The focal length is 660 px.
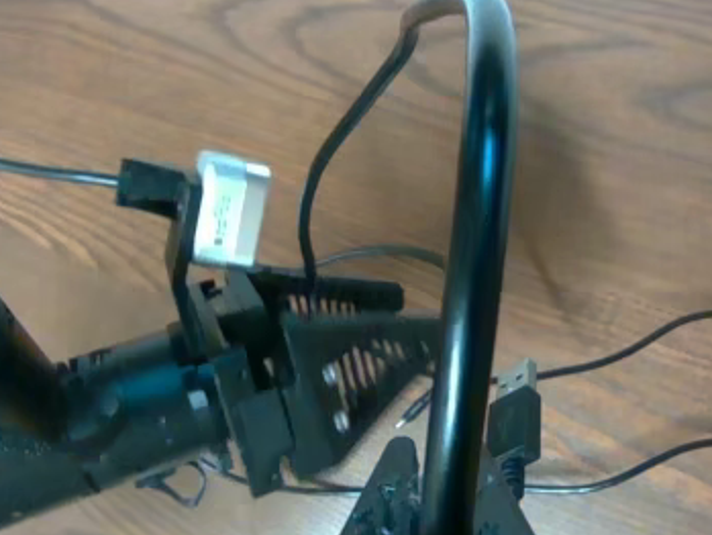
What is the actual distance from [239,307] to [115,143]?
1.358 feet

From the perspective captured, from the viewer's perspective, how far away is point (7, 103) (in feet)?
2.356

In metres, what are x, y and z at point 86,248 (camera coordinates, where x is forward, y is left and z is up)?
(0.618, 0.239, 0.017)

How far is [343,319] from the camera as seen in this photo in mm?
267

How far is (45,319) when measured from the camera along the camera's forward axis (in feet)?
2.021

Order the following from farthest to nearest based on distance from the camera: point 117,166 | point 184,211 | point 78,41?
point 78,41, point 117,166, point 184,211

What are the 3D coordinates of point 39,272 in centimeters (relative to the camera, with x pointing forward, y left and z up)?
(63.5, 28.7, -0.5)

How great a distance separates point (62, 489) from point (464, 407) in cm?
23.3

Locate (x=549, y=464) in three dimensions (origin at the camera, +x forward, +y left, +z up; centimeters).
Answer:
(40.4, -12.2, -12.3)

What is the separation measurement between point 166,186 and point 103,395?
8.3cm

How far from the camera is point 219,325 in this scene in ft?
0.908

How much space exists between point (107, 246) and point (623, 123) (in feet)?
1.453

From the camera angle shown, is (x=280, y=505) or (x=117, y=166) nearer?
(x=280, y=505)

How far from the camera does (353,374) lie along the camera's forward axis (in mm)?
267

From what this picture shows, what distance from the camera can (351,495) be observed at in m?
0.455

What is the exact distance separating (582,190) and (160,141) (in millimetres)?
377

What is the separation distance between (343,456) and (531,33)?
35.7 centimetres

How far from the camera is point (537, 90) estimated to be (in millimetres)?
469

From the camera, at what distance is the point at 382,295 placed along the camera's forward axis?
1.108 feet

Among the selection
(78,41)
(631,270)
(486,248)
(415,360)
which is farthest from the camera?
(78,41)

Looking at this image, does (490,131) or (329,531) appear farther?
(329,531)

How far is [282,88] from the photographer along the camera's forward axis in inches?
22.42

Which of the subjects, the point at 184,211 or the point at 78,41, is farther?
the point at 78,41
